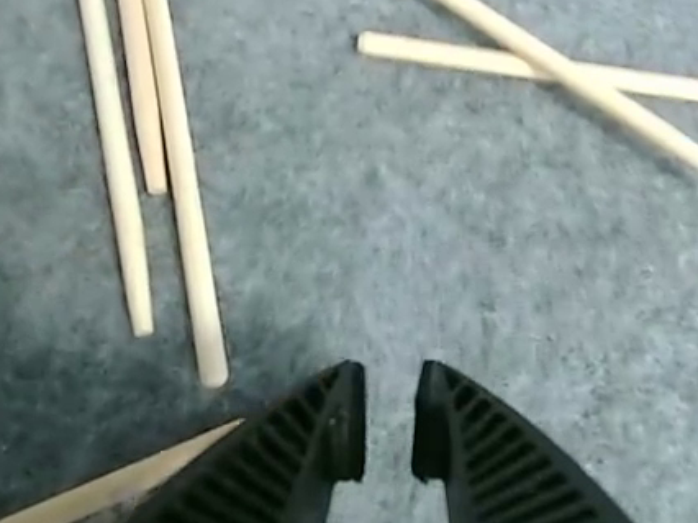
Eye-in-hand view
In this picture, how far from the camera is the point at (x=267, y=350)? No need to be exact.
16 centimeters

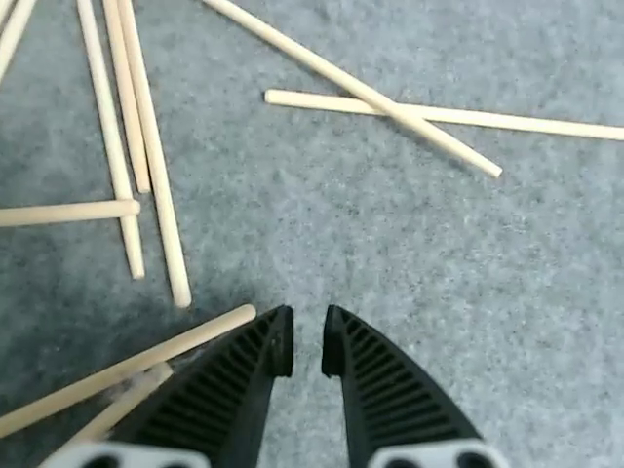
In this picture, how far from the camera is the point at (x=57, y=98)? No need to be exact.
17 centimeters

